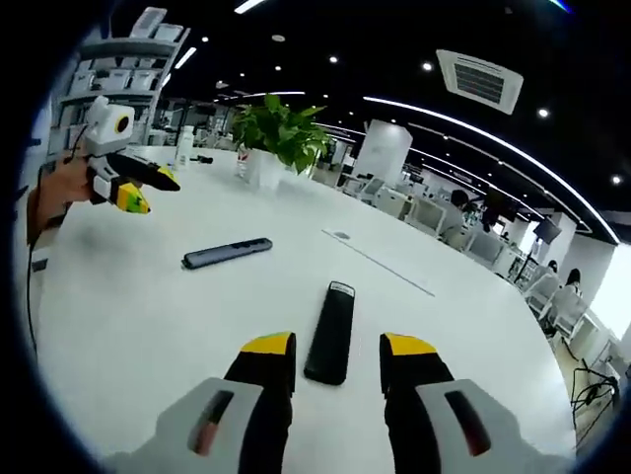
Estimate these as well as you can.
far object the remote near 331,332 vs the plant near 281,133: plant
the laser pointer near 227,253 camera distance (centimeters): 26.0
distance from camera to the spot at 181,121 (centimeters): 165.7
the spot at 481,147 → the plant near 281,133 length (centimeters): 549.7
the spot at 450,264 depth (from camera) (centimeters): 62.4
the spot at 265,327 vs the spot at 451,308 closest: spot at 265,327
